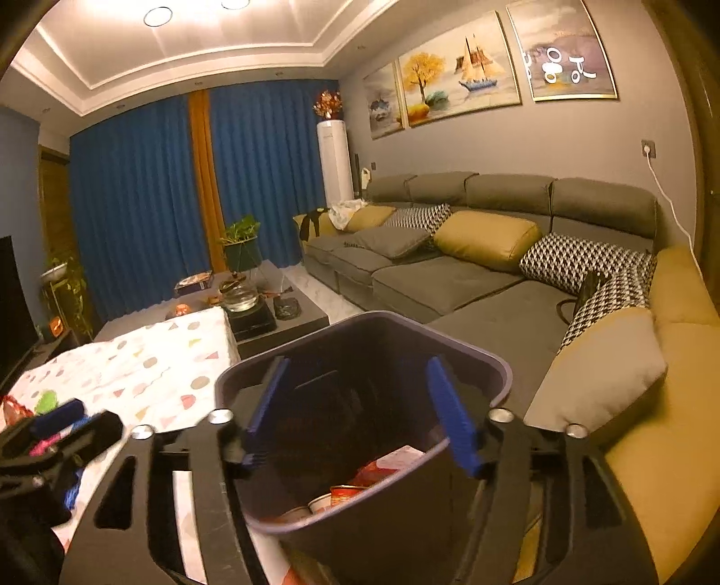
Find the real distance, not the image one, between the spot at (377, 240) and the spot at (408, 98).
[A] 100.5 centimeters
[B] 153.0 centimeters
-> B
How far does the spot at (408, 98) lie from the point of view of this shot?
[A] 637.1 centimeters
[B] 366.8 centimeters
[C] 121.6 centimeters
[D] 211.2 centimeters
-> D
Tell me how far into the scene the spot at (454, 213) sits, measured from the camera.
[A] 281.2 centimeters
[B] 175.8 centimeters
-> B
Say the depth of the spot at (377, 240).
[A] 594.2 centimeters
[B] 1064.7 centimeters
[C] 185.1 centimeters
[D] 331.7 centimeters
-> C
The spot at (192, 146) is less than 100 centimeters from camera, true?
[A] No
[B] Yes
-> A
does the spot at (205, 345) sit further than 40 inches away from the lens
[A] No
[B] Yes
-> A
